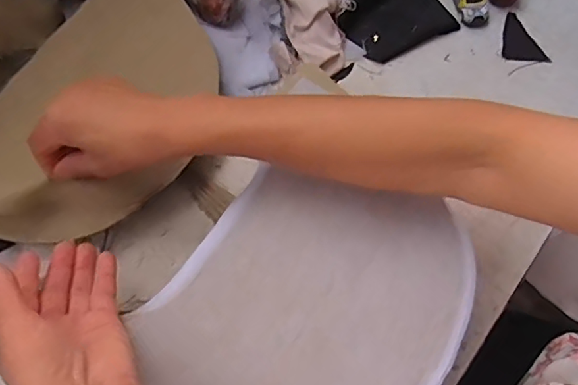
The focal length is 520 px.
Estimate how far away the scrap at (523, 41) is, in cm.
55.2
